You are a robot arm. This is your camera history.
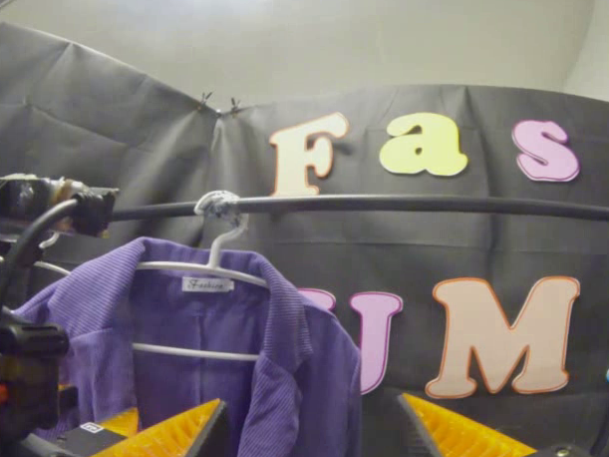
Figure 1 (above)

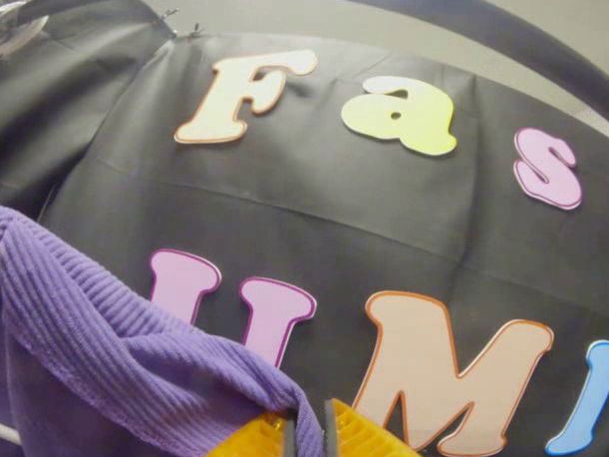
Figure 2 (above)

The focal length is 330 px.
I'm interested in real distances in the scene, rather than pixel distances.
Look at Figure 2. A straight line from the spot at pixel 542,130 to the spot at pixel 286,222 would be 68.8 centimetres long.
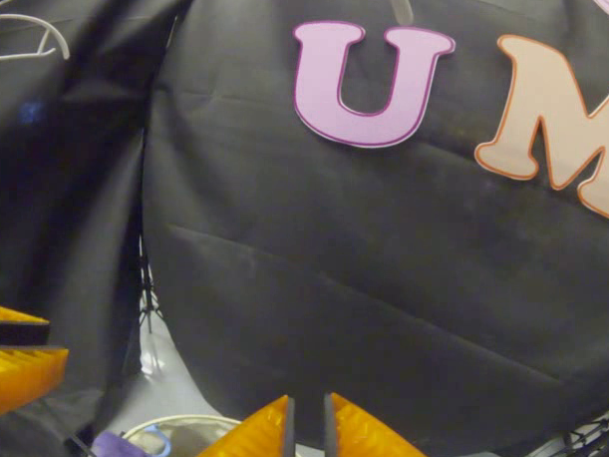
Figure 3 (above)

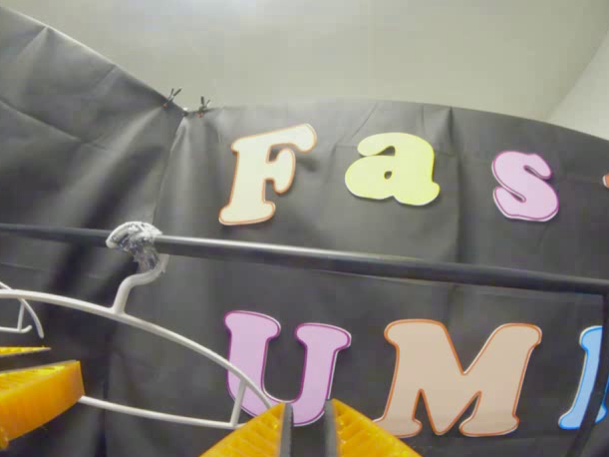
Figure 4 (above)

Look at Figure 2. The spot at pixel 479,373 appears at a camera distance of 37.0 centimetres.
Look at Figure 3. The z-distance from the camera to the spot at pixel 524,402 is 50.9 centimetres.
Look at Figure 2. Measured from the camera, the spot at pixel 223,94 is 64.0 centimetres away.
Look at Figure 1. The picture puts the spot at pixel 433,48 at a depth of 97.1 centimetres.
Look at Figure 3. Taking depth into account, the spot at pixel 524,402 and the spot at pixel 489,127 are 68.4 centimetres apart.
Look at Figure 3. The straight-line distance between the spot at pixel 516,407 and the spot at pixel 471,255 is 48.7 centimetres.
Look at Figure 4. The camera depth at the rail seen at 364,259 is 23.4 centimetres.
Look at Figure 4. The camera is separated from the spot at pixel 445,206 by 68.7 centimetres.
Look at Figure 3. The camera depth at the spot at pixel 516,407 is 52.1 centimetres.
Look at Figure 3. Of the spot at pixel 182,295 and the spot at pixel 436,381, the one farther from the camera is the spot at pixel 182,295.
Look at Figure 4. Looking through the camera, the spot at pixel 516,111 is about 85.0 centimetres away.
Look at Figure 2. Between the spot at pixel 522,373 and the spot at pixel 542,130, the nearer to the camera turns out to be the spot at pixel 522,373.
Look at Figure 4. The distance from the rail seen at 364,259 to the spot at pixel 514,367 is 53.7 centimetres.
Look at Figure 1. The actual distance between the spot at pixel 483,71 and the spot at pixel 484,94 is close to 15.7 centimetres.
